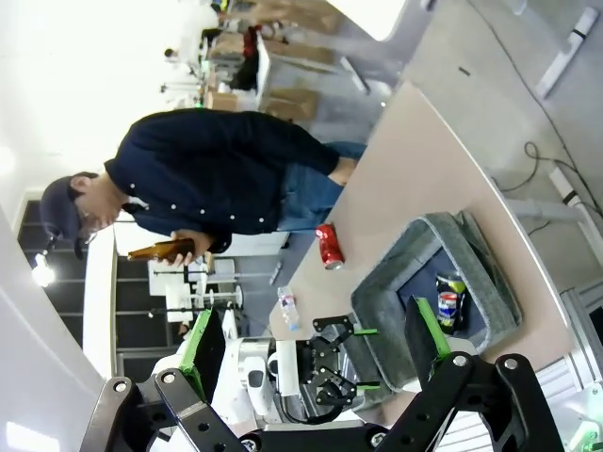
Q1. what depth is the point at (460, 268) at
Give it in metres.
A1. 0.434 metres

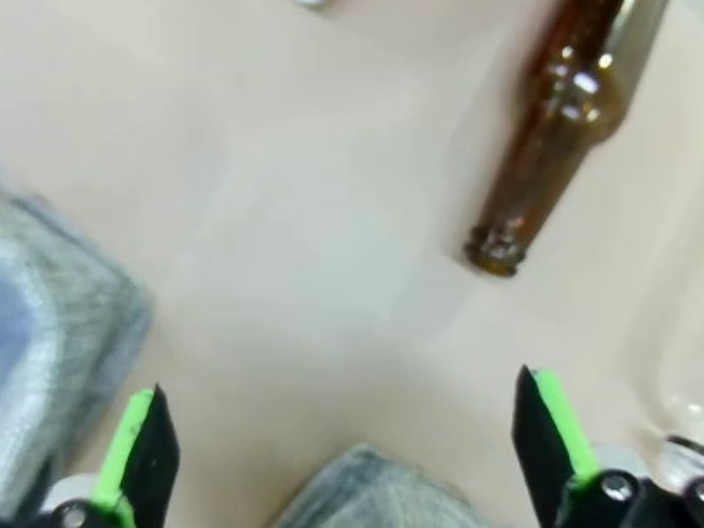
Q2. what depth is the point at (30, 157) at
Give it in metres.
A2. 0.257 metres

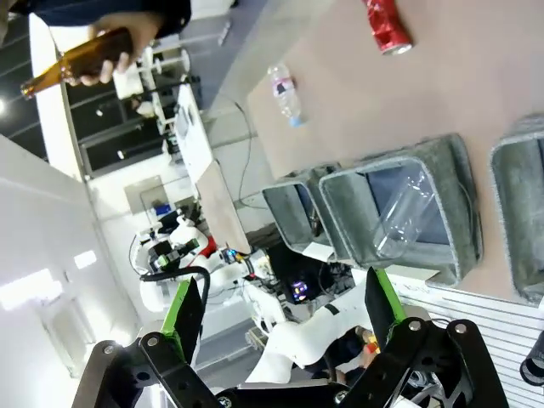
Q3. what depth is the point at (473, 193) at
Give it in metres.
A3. 0.411 metres

